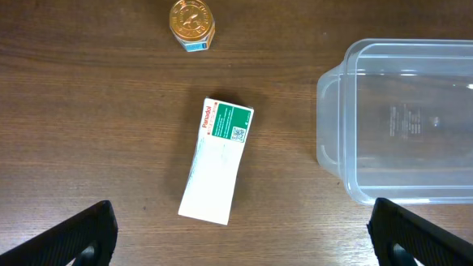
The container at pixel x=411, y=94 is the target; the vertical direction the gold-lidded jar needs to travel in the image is down.
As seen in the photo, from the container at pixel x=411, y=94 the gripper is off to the left.
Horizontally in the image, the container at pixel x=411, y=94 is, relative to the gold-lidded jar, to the right.
